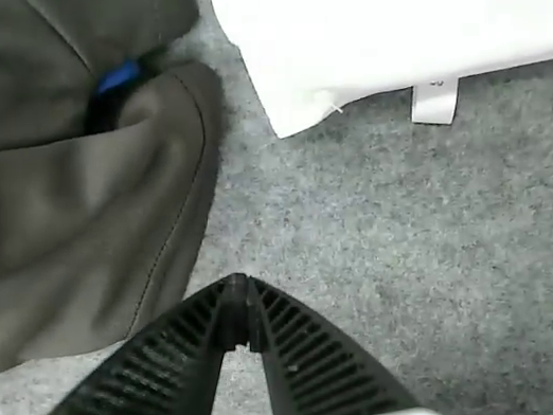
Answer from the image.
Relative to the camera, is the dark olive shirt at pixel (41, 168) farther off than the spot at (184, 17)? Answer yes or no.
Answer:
No
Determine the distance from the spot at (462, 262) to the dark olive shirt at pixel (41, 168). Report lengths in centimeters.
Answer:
About 14.8 cm
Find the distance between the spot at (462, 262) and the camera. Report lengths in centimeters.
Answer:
About 18.4 cm
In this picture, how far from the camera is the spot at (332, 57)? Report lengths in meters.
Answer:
About 0.158 m
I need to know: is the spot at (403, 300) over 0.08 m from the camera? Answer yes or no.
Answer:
Yes
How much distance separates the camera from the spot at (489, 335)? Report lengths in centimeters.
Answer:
About 19.0 cm
